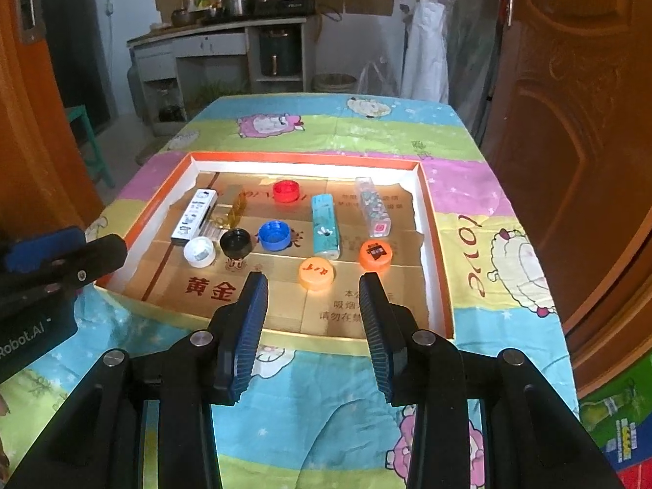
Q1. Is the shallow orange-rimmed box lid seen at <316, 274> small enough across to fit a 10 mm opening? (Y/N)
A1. N

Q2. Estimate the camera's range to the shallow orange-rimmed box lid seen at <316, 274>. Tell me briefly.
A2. I'd say 248 mm.

